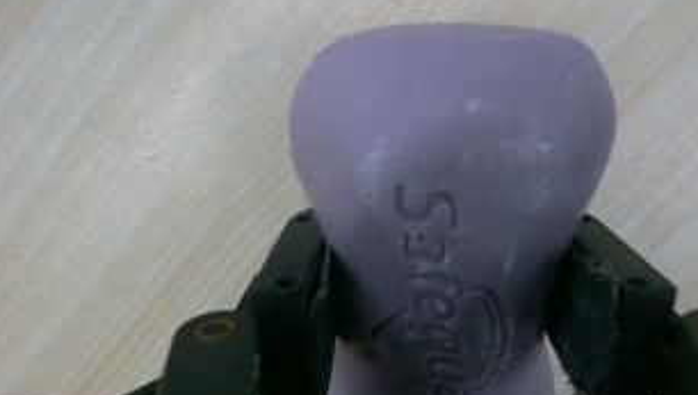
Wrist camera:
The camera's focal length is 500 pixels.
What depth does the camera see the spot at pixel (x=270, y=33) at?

The camera is 0.116 m from the spot at pixel (x=270, y=33).

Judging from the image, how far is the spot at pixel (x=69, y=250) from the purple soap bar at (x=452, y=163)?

~0.109 m

